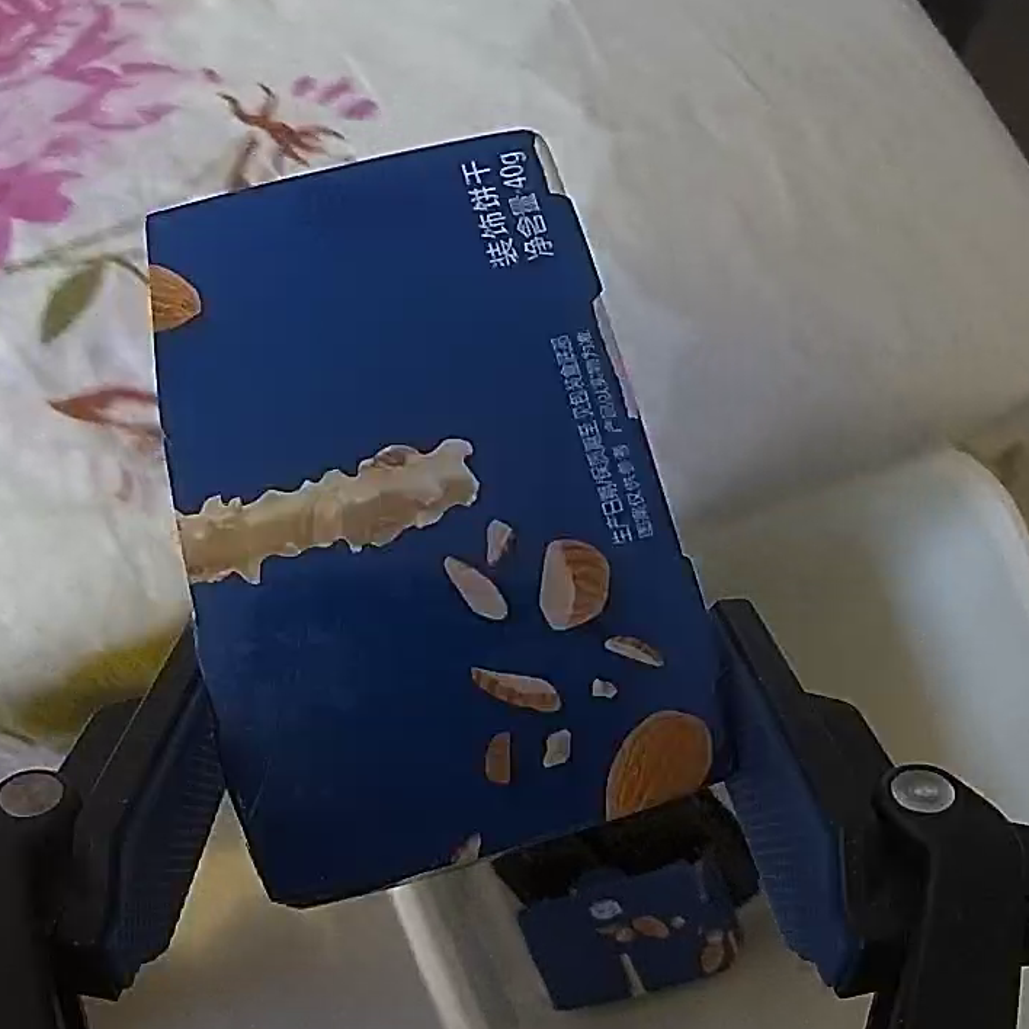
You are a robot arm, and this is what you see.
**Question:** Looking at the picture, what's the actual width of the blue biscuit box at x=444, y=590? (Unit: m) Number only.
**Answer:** 0.057

